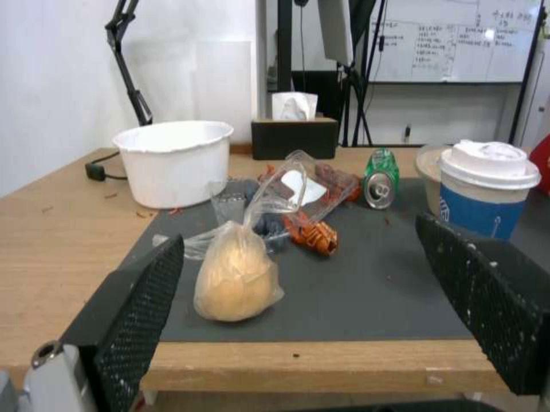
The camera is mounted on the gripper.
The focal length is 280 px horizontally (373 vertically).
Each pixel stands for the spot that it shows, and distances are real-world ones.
1. What's the straight distance from the point at (125, 109) over to the point at (381, 265)? Roughly is fine. Don't use digits.
eighty centimetres
2. Which is at less depth: the point at (214, 39) or the point at (294, 322)?
the point at (294, 322)
3. When you look at this picture and think about how far things are from the camera, which would you say is nearer, the point at (376, 50) or the point at (125, 109)?
the point at (125, 109)
4. Estimate the distance from the camera to the point at (309, 146). Roughly is fine. Don't use digits.
seventy-five centimetres
5. What's the depth of the point at (381, 265) in this frame? Roughly is fine. Don't use digits.
thirty-eight centimetres
6. What depth does the camera see the point at (242, 297) at? Roughly is fine. Don't use digits.
twenty-eight centimetres
